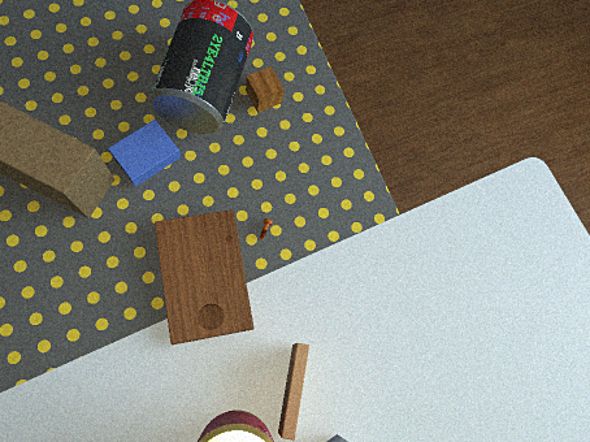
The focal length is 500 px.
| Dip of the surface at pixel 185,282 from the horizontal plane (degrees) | 0 |
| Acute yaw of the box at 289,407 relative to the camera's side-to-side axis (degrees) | 80 |
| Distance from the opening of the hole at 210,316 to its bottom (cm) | 1 |
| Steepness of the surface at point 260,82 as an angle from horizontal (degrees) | 1 |
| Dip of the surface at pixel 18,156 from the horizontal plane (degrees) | 0 |
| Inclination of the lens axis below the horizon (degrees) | 72 |
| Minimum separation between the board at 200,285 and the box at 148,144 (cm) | 5 |
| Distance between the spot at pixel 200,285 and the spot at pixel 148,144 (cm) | 15 |
